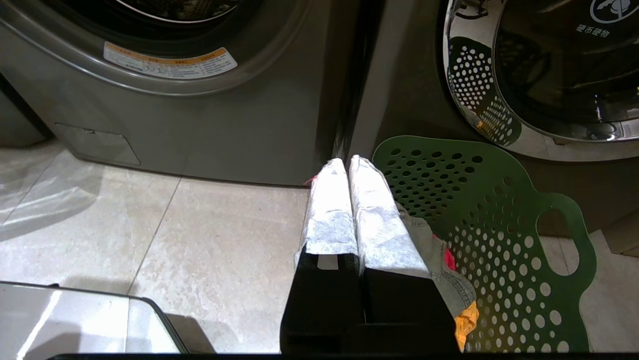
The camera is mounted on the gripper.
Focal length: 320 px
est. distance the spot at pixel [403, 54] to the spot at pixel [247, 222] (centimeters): 53.4
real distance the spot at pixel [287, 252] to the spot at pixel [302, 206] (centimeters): 13.2
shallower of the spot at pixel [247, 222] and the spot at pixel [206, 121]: spot at pixel [206, 121]
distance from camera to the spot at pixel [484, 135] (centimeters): 56.9
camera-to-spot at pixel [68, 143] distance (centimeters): 78.9
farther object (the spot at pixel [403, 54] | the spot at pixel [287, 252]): spot at pixel [287, 252]
